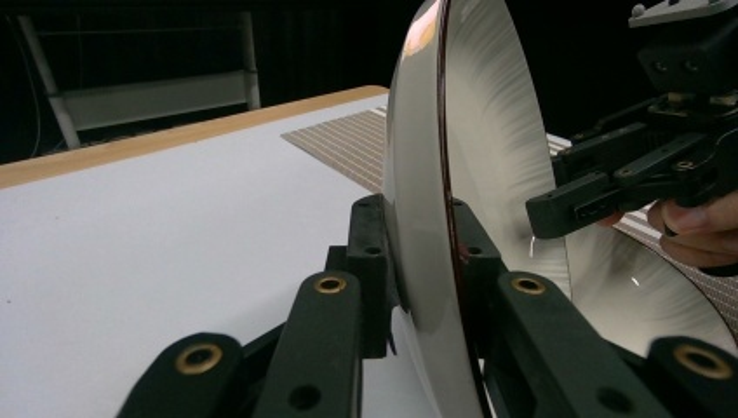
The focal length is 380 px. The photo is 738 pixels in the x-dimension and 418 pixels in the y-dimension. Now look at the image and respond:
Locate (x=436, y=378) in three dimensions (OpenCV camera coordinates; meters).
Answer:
(0.014, 0.035, 0.078)

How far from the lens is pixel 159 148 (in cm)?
43.1

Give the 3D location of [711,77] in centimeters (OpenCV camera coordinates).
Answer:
(16.7, -6.5, 18.4)

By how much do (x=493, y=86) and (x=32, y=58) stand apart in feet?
5.322

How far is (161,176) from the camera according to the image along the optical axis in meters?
0.362

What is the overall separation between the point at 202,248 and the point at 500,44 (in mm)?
240

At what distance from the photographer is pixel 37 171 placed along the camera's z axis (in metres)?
0.363

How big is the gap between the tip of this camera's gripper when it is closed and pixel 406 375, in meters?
0.128

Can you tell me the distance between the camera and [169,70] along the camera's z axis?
156.7 cm

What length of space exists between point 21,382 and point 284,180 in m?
0.236

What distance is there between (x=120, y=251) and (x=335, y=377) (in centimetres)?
28.3

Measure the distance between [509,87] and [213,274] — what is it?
0.723 ft

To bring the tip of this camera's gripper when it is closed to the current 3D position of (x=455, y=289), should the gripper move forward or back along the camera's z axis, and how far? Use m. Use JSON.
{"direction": "back", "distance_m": 0.041}

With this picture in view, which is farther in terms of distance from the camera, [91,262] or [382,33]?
[382,33]

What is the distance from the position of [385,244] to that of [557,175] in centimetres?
17.3

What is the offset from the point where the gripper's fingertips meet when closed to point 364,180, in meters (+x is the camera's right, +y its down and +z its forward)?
(-0.014, -0.037, 0.271)

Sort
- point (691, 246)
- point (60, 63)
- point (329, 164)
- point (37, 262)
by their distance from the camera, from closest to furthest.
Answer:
point (691, 246), point (37, 262), point (329, 164), point (60, 63)

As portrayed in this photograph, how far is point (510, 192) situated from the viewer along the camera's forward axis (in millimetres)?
213

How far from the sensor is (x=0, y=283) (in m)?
0.242

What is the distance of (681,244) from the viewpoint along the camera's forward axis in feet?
0.718

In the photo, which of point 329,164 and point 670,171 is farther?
point 329,164

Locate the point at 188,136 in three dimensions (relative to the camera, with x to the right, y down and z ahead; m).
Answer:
(-0.224, -0.090, 0.466)

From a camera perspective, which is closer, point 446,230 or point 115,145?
point 446,230

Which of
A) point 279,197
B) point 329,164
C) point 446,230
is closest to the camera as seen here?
point 446,230

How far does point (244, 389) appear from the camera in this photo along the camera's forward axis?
0.198ft

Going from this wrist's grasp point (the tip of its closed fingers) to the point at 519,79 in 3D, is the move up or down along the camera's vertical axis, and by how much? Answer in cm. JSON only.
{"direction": "up", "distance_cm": 7.5}

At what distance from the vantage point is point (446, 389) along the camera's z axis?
0.249 ft
